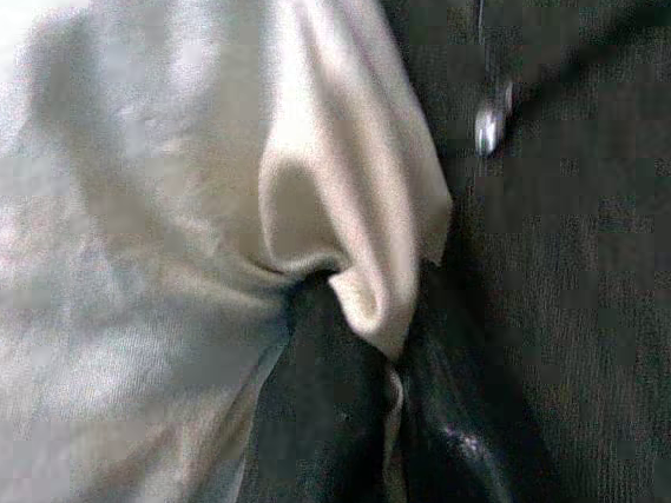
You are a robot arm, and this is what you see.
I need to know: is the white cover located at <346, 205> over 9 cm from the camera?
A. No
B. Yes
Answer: A.
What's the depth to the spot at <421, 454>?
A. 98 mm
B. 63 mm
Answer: B.
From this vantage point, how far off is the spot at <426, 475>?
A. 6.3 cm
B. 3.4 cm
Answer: A.
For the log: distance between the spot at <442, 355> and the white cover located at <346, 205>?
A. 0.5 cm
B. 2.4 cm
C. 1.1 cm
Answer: B.
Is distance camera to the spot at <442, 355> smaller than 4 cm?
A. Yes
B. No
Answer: B.
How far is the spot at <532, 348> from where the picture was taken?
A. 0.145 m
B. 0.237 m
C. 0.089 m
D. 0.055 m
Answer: C.
